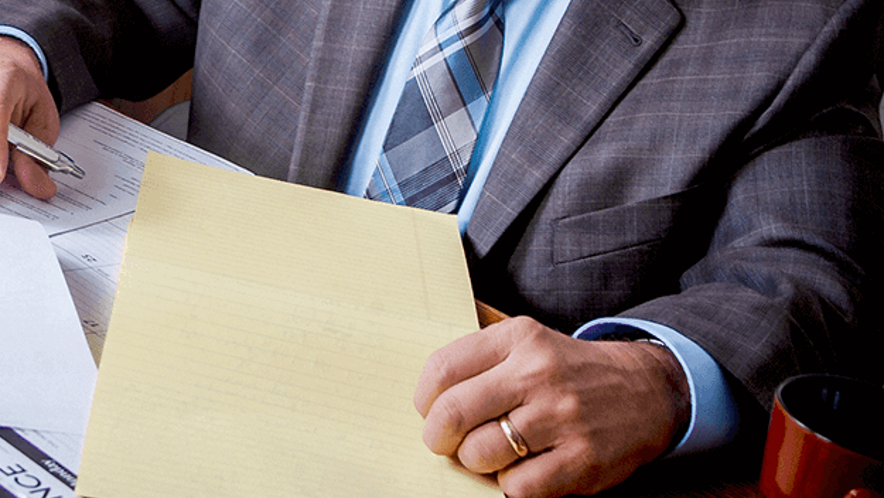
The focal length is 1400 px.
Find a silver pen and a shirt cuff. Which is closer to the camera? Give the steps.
Silver pen: at (12, 130), depth: about 84.6 cm
Shirt cuff: at (698, 377), depth: about 75.0 cm
Compare the depths: 75.0 < 84.6
Closer to the camera: shirt cuff
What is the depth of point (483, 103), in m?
1.00
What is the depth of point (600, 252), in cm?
95.3
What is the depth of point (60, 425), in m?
0.62
